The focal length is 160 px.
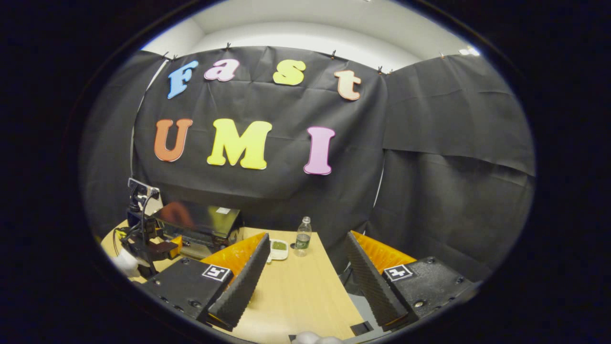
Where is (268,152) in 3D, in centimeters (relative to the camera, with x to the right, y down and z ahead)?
(-19.6, -13.2, 76.4)

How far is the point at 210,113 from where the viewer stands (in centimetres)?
67.0

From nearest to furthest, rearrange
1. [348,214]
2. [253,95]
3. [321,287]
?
[321,287] < [253,95] < [348,214]

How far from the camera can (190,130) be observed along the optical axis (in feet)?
2.100

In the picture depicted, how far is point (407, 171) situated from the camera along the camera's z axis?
2.175 ft

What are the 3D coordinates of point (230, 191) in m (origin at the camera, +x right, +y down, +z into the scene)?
(-0.410, 0.100, 0.750)

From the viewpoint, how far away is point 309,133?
77.2 cm

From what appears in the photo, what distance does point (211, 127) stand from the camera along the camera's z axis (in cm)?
68.5

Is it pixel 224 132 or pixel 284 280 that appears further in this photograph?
pixel 224 132

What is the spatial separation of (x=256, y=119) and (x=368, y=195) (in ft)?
2.657

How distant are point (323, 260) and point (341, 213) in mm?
360

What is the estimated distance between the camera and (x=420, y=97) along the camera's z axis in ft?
1.828

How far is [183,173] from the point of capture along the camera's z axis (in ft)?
2.132

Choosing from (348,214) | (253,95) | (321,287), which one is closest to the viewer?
(321,287)

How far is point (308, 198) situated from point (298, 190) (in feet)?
0.235

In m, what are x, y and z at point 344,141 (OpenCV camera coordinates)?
(0.205, -0.204, 0.800)

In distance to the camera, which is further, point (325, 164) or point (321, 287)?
point (325, 164)

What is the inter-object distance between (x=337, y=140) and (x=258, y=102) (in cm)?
49.2

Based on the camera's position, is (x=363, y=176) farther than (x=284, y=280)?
Yes

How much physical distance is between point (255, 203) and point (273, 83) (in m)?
0.770

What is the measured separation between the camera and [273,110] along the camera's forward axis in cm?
74.3

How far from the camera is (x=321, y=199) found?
2.735ft

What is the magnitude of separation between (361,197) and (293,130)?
0.581 metres
